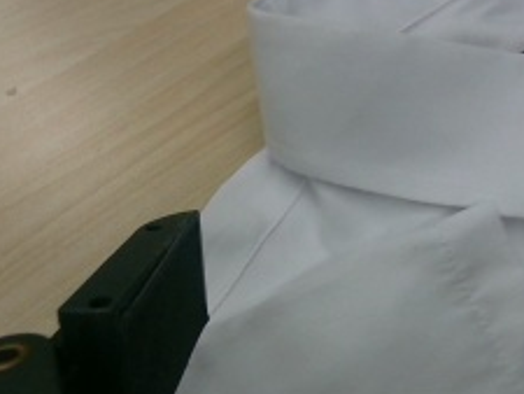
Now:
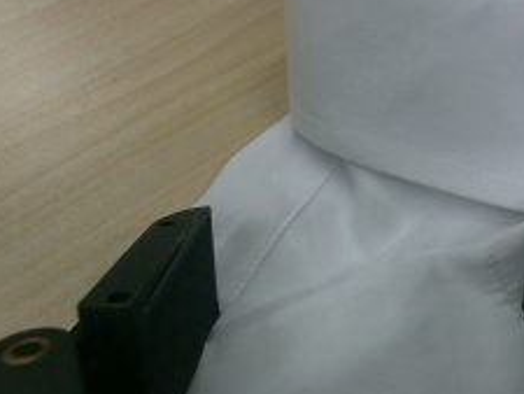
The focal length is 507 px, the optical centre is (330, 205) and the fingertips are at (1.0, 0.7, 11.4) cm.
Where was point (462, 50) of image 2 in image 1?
[394, 81]
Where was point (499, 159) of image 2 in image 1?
[435, 167]
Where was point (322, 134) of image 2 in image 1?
[291, 158]
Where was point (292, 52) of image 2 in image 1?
[261, 95]
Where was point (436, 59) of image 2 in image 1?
[374, 90]
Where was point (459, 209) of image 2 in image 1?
[409, 211]
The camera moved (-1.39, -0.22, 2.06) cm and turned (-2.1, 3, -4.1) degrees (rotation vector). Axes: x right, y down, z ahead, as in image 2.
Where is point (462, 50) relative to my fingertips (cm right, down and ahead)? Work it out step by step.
In image 1: (394, 81)
Lens distortion: small
Without the rotation = (394, 81) rotated by (2.1, -3, 4.1) degrees = (377, 66)
Disparity in x = 377 − 462 = -85 px
Pixels from centre = 377 − 330 = 47 px
Depth = (focal length × move right − pixels from centre × move ahead) / disparity = (507 × (-1.39) − 47 × 2.06) / (-85) = (-704.73 − 96.82) / (-85) = -801.55 / (-85) = 9.4 cm
Right of the camera = (x − centre x) × depth / focal length = (462 − 330) × 9.4 / 507 = 2.4 cm
Down from the camera = (y − centre y) × depth / focal length = (50 − 205) × 9.4 / 507 = -2.9 cm
From the fingertips = (right, down, depth) − fingertips = (2.4, -2.9, 9.4) − (1.0, 0.7, 11.4) = (1.4, -3.6, -2.0) cm
Is that point where the fingertips would close? no
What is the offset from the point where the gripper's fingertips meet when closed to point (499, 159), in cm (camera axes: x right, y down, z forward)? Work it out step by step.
In image 1: (435, 167)
Lens distortion: small
Without the rotation = (435, 167) rotated by (2.1, -3, 4.1) degrees = (411, 155)
Disparity in x = 411 − 499 = -88 px
Pixels from centre = 411 − 330 = 81 px
Depth = (focal length × move right − pixels from centre × move ahead) / disparity = (507 × (-1.39) − 81 × 2.06) / (-88) = (-704.73 − 166.86) / (-88) = -871.59 / (-88) = 9.9 cm
Right of the camera = (x − centre x) × depth / focal length = (499 − 330) × 9.9 / 507 = 3.3 cm
Down from the camera = (y − centre y) × depth / focal length = (159 − 205) × 9.9 / 507 = -0.9 cm
From the fingertips = (right, down, depth) − fingertips = (3.3, -0.9, 9.9) − (1.0, 0.7, 11.4) = (2.3, -1.6, -1.5) cm
Is that point where the fingertips would close? no
